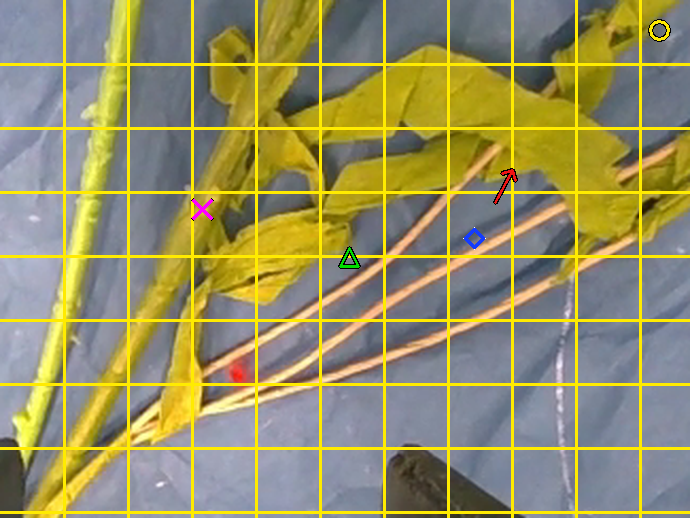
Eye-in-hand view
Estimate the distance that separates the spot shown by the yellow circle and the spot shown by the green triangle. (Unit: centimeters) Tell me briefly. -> ~7.0 cm
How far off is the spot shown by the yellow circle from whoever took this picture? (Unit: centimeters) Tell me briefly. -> It's about 17.4 cm away.
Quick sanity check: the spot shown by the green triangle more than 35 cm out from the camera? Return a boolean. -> False
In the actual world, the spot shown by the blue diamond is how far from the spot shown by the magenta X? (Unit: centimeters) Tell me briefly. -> My estimate is 5.5 cm.
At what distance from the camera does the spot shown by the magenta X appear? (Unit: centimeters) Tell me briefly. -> Roughly 18.5 cm.
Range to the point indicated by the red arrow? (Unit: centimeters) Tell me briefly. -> Looks like 18.4 cm.
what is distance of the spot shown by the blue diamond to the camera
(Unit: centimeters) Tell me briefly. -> About 19.0 cm.
